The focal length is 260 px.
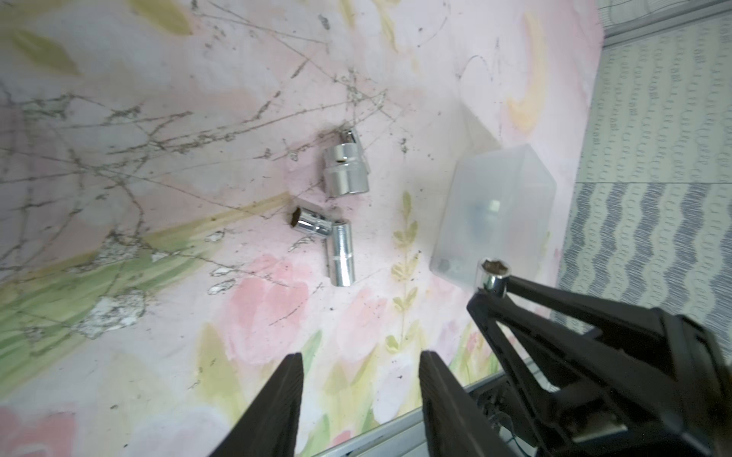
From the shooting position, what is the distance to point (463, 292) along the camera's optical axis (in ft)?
1.120

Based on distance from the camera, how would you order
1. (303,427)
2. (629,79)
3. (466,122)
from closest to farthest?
(303,427) < (466,122) < (629,79)

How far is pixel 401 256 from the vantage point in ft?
0.848

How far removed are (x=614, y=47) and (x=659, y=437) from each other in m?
0.887

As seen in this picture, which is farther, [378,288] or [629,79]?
[629,79]

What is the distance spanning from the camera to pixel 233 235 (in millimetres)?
160

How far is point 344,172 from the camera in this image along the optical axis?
0.175 m

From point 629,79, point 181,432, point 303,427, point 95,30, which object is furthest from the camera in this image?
point 629,79

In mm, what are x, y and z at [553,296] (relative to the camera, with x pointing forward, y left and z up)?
(142, -107, -38)

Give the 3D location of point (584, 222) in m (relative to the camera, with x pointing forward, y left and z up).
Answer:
(0.639, -0.560, 0.001)

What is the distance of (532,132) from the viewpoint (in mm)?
419

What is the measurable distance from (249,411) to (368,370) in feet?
0.674

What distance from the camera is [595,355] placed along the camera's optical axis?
0.379ft

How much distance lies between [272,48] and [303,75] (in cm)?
2.3

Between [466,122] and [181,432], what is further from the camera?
[466,122]

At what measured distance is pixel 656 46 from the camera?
577 millimetres

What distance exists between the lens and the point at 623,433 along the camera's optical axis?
10.8 centimetres

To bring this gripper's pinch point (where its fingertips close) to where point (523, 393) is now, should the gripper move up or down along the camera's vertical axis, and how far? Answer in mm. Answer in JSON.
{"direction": "down", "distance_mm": 39}

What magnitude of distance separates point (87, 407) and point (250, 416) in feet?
0.431

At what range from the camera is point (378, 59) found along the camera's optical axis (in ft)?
0.694

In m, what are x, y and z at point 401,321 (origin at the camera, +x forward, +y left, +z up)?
(0.271, -0.043, -0.098)

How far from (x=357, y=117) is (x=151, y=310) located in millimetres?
179

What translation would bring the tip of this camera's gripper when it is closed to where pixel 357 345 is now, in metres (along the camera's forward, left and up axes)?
(0.141, 0.003, -0.056)

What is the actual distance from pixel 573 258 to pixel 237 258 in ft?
2.575

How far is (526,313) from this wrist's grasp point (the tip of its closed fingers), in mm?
98

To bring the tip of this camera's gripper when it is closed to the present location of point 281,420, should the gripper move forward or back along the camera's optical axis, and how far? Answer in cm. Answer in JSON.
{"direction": "back", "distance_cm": 2.4}
